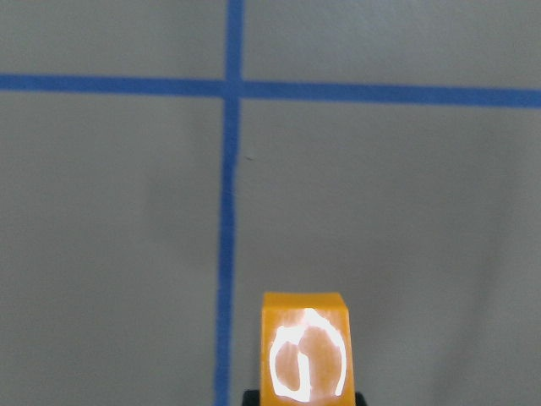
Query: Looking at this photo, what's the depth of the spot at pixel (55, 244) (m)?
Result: It's 0.237 metres away.
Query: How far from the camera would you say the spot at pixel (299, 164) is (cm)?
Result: Close to 22.2 centimetres.
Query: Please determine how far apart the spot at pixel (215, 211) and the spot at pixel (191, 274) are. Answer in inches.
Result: My estimate is 1.6 inches.
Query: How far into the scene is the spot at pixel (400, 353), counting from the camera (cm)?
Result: Maybe 22.1 centimetres.
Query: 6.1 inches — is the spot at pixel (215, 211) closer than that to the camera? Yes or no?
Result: no
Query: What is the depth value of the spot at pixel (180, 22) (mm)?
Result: Around 224 millimetres.
